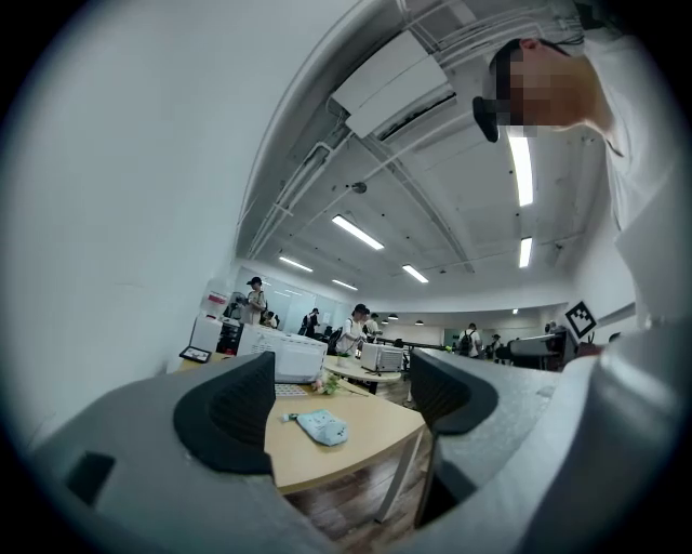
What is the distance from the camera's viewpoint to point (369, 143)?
1.934 metres

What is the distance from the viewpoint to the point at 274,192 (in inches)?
130.21

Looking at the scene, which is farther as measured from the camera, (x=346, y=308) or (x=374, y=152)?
(x=346, y=308)

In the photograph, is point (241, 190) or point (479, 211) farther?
point (479, 211)

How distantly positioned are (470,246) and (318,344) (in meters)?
4.347

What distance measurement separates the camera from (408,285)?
6.074 m

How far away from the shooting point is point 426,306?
17.479 ft

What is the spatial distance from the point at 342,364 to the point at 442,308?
185.03 inches

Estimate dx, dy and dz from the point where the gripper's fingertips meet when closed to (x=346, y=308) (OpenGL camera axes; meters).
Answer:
(0.005, -1.291, -5.845)

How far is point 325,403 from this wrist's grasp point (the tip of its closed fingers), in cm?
78.6

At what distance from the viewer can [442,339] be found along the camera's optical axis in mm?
5045

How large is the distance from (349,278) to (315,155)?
529.6 cm

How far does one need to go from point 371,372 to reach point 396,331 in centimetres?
487.9

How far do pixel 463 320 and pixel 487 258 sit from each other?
2.396 metres

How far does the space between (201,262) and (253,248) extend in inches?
145.51

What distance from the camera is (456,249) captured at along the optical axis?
12.266 ft

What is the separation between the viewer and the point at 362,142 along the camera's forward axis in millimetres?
1928

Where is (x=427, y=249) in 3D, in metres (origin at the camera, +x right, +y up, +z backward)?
(2.309, 0.660, -4.334)

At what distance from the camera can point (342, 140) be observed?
146.2cm

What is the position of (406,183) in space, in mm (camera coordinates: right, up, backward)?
(1009, 1508, -2471)

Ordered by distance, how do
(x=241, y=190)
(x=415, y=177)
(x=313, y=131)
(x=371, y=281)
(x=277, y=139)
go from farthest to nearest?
(x=371, y=281) > (x=415, y=177) > (x=313, y=131) > (x=277, y=139) > (x=241, y=190)

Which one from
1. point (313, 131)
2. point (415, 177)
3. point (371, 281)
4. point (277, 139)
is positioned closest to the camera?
point (277, 139)

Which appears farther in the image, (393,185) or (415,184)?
(393,185)

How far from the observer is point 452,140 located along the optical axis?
1.604 metres

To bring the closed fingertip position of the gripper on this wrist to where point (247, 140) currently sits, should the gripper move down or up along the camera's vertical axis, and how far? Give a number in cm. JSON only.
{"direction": "up", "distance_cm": 76.8}

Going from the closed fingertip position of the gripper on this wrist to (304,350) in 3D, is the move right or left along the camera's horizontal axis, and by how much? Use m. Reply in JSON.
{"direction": "left", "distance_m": 0.238}

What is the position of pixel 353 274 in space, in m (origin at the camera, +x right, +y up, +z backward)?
(0.280, -0.066, -6.663)
